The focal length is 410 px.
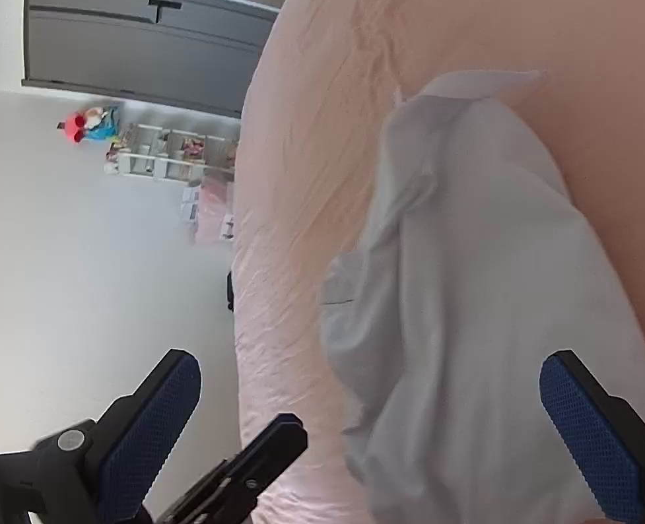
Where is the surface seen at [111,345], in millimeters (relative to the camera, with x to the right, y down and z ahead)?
(-1089, 434, 1879)

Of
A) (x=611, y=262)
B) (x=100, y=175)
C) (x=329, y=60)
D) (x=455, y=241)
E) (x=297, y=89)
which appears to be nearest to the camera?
(x=611, y=262)

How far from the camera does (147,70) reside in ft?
7.913

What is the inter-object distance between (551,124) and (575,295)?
108 mm

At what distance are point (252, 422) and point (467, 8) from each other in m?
0.703

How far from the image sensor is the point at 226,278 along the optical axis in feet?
7.537

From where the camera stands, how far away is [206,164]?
7.959 ft

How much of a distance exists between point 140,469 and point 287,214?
56.9 cm

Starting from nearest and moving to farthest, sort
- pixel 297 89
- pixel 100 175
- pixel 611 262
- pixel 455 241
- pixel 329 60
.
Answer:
pixel 611 262
pixel 455 241
pixel 329 60
pixel 297 89
pixel 100 175

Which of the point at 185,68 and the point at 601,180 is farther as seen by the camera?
the point at 185,68

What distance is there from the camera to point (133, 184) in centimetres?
234.2

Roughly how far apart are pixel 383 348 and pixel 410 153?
0.373 ft

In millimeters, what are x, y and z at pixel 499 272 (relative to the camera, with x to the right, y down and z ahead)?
(87, 6, 190)

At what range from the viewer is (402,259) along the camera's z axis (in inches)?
8.92

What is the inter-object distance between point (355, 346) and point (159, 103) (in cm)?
297.5

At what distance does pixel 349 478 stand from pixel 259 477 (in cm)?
23.1

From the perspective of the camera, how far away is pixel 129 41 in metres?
2.178

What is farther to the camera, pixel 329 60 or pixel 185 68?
pixel 185 68

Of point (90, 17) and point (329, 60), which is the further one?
point (90, 17)

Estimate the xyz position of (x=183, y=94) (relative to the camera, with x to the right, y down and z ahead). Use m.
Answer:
(-1.023, -1.167, 2.643)

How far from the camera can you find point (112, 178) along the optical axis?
2.311m

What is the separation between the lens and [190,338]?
2.056 metres

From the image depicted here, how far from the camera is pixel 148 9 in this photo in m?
2.001
